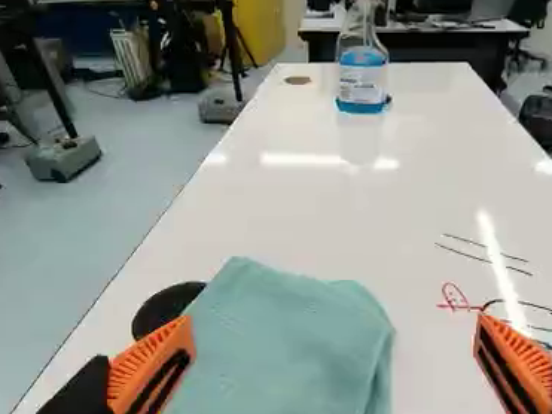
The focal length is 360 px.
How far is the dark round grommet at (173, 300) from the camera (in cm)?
32.1
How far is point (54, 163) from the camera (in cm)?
203.7
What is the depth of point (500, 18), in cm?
236.6
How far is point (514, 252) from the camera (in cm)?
41.9
